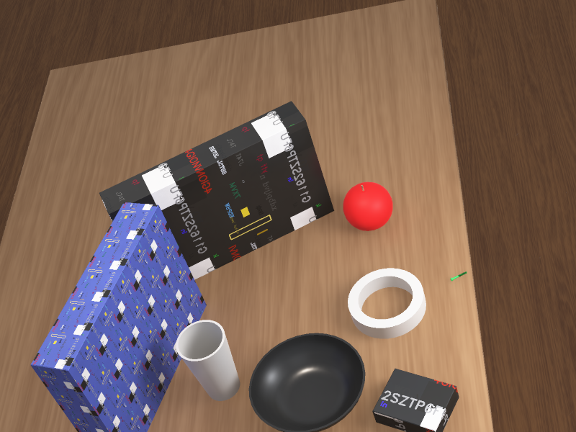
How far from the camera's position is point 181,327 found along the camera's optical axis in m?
1.492

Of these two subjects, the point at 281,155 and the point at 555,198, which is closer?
the point at 281,155

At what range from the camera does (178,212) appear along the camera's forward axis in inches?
59.34

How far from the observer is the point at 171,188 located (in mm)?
1476

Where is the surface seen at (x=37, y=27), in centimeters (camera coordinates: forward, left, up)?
(392.2, 92.8, 69.6)

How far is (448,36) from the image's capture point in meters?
3.276

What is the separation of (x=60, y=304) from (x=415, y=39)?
767 mm

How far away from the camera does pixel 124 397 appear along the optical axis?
136.6cm

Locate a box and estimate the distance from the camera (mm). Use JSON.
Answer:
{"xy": [234, 189], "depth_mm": 1522}

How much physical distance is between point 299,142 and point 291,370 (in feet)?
1.072

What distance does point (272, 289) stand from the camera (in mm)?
1547

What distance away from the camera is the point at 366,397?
137.6 cm

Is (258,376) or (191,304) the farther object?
(191,304)

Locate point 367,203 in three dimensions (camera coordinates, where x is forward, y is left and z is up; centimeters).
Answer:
(153.2, -11.5, 1.8)

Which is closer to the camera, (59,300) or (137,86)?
(59,300)

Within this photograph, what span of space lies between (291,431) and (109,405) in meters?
0.231

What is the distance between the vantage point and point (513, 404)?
2.323 metres

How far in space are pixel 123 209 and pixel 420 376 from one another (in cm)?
44.9
